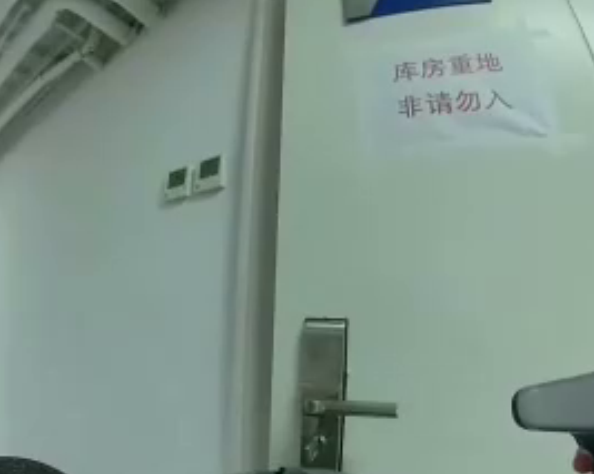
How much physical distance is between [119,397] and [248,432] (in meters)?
0.479

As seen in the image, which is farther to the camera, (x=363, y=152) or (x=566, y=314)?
(x=363, y=152)

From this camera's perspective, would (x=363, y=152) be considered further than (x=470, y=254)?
Yes

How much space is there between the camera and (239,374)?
2.050 ft

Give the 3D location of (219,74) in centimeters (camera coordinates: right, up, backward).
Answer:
(-21.1, 46.5, -92.1)

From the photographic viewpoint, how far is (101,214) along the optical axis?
1.045 m

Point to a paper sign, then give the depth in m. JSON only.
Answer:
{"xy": [450, 92], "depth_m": 0.555}

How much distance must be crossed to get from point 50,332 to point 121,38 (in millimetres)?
1238

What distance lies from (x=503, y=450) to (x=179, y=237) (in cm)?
81.1

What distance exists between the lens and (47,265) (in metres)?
1.180

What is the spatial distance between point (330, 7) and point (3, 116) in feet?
6.725

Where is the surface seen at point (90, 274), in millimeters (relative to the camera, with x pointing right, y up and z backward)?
(-688, -105, -999)

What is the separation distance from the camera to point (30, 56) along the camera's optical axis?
1423 millimetres

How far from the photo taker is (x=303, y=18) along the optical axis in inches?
28.60

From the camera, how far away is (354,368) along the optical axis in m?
0.489

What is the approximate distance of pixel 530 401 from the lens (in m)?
0.149

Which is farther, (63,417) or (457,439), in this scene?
(63,417)

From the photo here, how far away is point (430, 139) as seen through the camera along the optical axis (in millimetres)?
547
